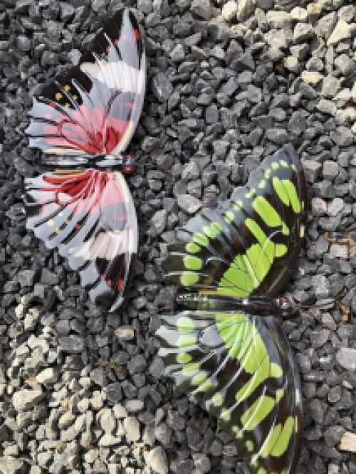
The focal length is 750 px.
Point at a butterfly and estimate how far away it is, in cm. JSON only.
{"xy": [90, 160], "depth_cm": 69.1}
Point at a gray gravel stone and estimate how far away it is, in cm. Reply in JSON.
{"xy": [26, 399], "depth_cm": 67.6}
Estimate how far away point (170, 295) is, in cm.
67.5
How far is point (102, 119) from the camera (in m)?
0.692
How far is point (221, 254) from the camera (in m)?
0.643
